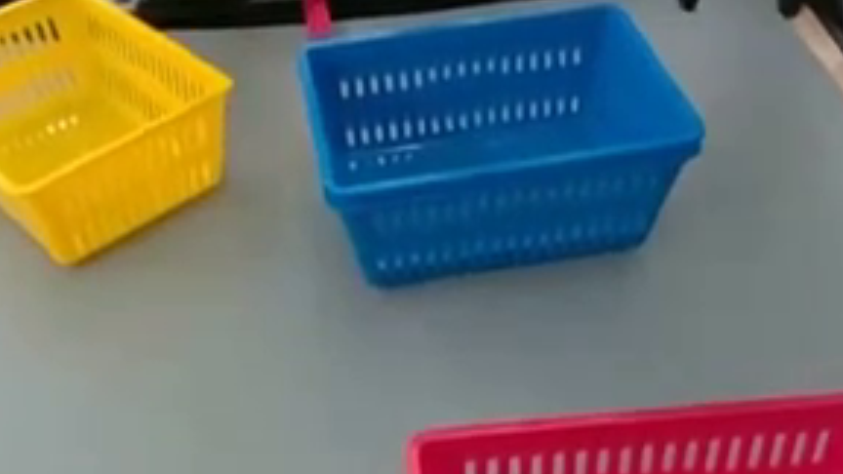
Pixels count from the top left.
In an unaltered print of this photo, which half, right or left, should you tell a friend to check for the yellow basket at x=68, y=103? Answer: Left.
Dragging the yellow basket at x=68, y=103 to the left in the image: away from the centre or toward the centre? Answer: Away from the centre.
